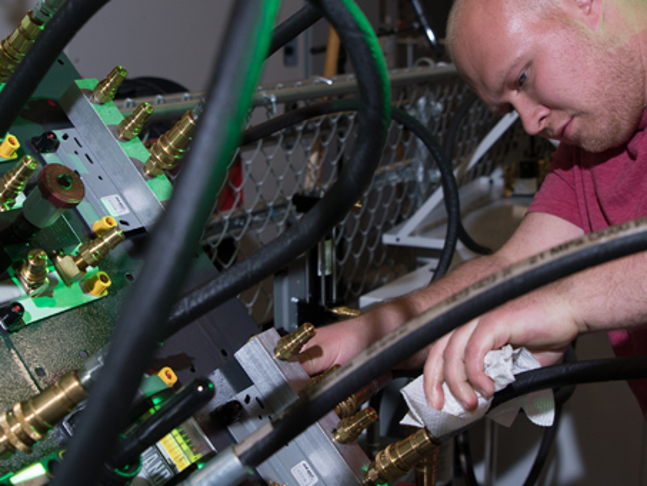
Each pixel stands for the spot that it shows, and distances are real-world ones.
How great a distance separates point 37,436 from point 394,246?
1.59 meters

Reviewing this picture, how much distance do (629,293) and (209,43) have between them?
2129 mm

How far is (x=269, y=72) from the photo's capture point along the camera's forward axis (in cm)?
277

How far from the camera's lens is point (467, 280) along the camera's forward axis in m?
1.03

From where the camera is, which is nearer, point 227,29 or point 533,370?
point 227,29

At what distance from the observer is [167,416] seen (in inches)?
19.8

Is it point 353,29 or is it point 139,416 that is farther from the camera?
point 139,416

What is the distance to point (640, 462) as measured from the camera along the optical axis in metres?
1.83

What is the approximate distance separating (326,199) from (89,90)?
46cm

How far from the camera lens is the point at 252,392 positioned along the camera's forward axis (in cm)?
70

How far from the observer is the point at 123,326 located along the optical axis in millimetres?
328

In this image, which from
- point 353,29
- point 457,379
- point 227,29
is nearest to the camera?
point 227,29

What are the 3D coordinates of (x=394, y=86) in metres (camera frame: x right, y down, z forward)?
(0.15, -0.33, 1.71)

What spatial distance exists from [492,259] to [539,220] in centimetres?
14

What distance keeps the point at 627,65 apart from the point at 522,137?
1623 mm

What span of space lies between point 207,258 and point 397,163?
3.60 feet

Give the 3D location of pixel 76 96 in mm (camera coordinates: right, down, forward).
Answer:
(-247, -146, 819)

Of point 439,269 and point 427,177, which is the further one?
point 427,177

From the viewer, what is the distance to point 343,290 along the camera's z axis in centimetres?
186

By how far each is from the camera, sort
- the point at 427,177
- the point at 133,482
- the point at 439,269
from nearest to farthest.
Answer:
the point at 133,482 < the point at 439,269 < the point at 427,177

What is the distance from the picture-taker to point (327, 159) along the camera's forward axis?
171 centimetres

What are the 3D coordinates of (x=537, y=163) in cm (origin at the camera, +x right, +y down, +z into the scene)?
(59, -22, 227)

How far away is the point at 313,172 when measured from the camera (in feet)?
5.72
